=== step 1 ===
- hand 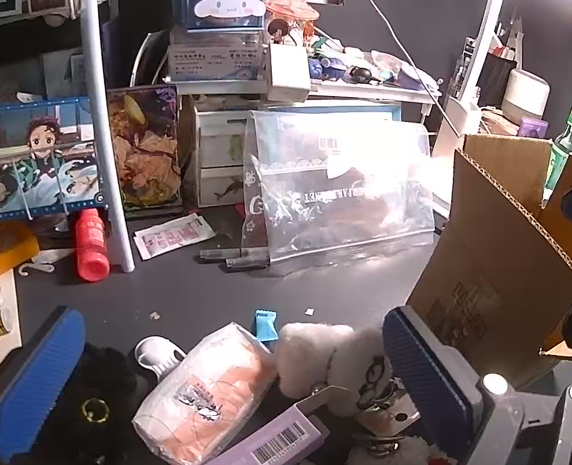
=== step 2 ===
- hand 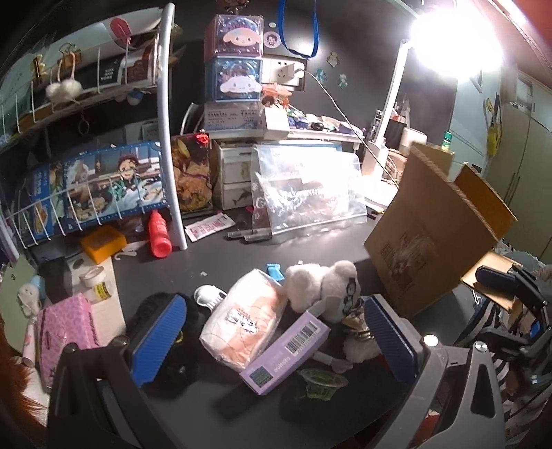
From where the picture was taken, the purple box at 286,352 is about 15.9 centimeters away.
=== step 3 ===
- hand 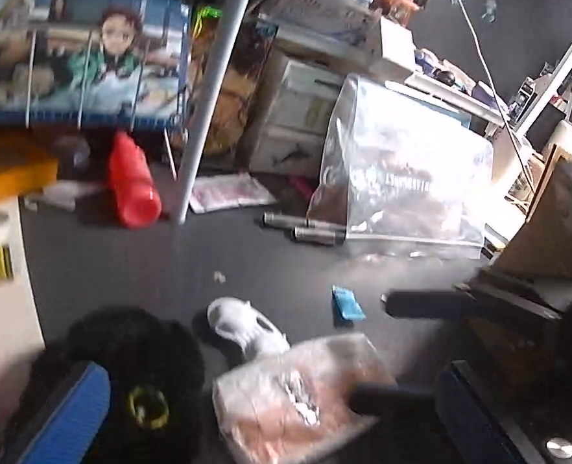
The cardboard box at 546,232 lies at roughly 26.7 centimeters from the camera.
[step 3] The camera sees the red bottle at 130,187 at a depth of 27.6 centimeters.
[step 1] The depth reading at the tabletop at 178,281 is 33.1 centimeters.
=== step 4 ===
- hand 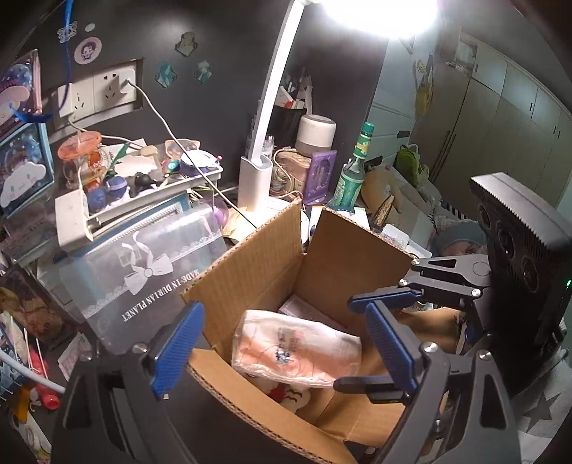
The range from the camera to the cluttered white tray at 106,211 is 19.4 centimeters.
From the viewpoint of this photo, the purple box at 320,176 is 52.2 centimeters away.
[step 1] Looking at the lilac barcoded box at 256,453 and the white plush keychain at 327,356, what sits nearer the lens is the lilac barcoded box.
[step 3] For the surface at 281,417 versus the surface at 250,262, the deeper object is the surface at 250,262.
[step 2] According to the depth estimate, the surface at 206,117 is 29.2 centimeters from the camera.
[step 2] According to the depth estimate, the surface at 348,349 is 19.0 centimeters from the camera.
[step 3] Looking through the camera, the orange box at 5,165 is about 24.4 centimeters away.
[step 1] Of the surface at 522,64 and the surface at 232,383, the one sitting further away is the surface at 522,64.
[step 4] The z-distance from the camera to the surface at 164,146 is 29.9 centimeters.
